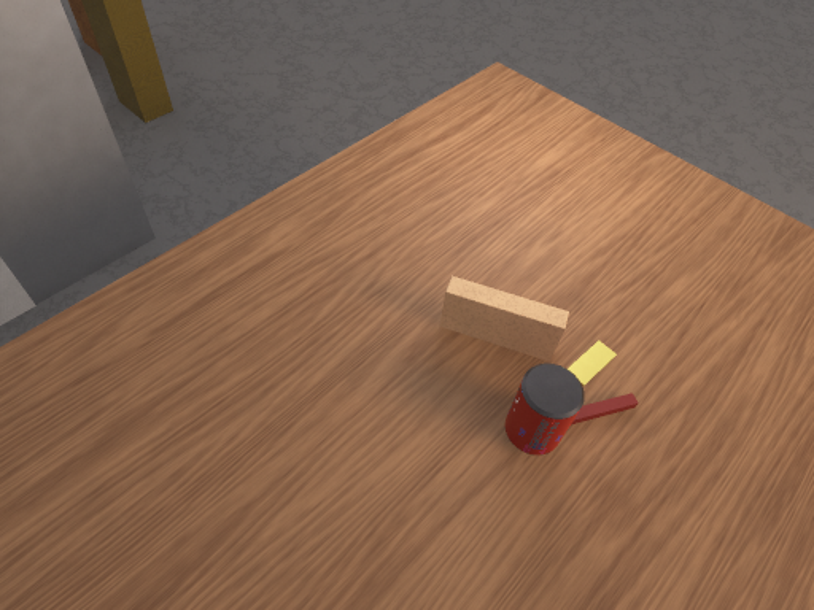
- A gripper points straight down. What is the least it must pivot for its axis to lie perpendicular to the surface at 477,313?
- 90 deg
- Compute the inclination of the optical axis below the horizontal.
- 52 deg
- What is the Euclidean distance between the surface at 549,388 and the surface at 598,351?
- 20.2 centimetres
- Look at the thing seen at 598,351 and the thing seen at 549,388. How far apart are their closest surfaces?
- 6.9 centimetres
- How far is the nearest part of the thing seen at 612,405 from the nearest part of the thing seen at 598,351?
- 3.3 centimetres
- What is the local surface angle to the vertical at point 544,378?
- 90 deg
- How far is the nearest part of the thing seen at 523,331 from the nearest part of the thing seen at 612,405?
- 8.1 centimetres
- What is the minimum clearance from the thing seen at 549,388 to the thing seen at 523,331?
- 7.6 centimetres
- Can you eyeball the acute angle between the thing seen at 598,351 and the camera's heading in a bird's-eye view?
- 43 deg
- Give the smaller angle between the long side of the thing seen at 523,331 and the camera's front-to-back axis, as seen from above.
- 75 deg
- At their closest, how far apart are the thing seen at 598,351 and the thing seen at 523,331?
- 2.5 centimetres
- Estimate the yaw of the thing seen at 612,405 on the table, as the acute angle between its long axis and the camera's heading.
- 69 deg
